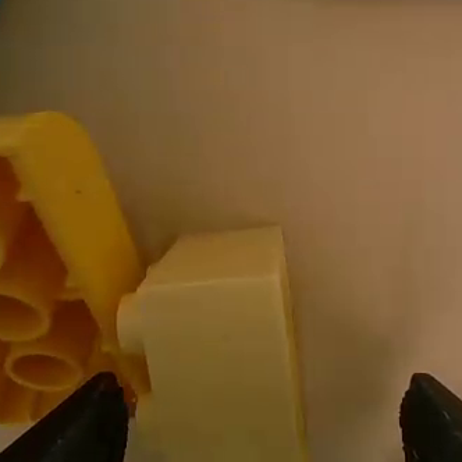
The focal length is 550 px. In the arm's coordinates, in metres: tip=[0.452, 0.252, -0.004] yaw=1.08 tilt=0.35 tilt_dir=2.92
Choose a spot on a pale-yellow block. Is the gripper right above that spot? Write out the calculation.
Pale-yellow block: pixel (226, 397)
Going straight down, the gripper lands at: (261, 404)
Gap right in the image ≈ -0.004 m
Gap up in the image ≈ 0.008 m
Image right, in the arm's axes = (cos(yaw), sin(yaw)) = (cos(1.08), sin(1.08)) = (0.471, 0.882)
Image up, in the arm's axes = (-sin(yaw), cos(yaw)) = (-0.882, 0.471)
Move = gap right × image right + gap up × image up = -0.004 × (0.471, 0.882) + 0.008 × (-0.882, 0.471) = (-0.009, 0.000) m
New position = tip + move = (0.452, 0.252) + (-0.009, 0.000) = (0.443, 0.252) m
Length of the move = √((-0.009)² + 0.000²) = 0.009 m
Lined up (within 0.02 m)? 0.009 < 0.02, so yes
